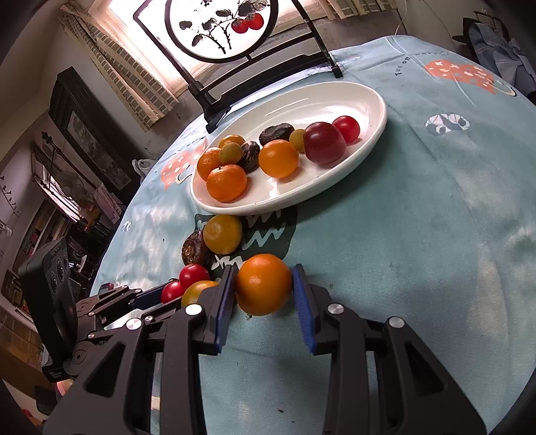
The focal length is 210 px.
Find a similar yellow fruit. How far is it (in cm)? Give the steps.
Position in the image: (222, 231)
Opposite edges: (203, 235), (242, 235)
Apparent size = 242 - 203 = 39 px
True size: about 3.7 cm
Depth = focal length * true size / apparent size = 210 * 3.7 / 39 = 19.9 cm
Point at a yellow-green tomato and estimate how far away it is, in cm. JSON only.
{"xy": [190, 296], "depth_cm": 14.3}
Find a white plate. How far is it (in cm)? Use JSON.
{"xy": [308, 104], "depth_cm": 27.7}
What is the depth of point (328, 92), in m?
0.25
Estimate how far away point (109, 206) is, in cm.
158.8
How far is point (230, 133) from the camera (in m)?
0.32
